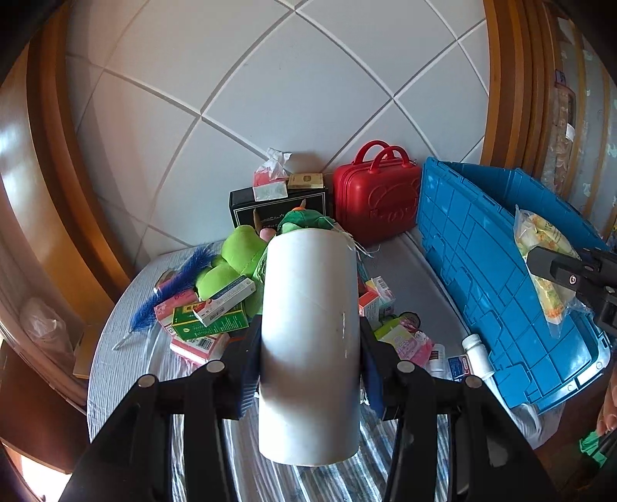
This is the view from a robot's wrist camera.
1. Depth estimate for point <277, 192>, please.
approx. 58.9 cm
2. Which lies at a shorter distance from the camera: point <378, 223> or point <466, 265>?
point <466, 265>
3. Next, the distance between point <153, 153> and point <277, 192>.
approx. 42.8 cm
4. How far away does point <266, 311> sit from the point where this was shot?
approx. 9.8 cm
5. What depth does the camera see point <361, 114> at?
approx. 62.8 cm
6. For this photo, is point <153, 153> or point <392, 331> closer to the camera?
point <392, 331>
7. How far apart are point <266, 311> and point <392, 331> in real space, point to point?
approx. 36.7 cm
